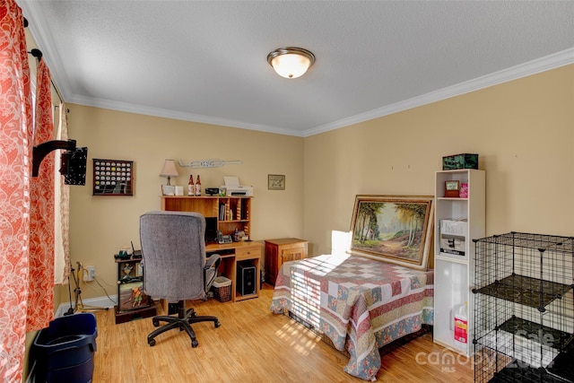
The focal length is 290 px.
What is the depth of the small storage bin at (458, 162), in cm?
271.3
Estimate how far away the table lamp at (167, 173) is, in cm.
378.1
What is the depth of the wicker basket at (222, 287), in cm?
381.4
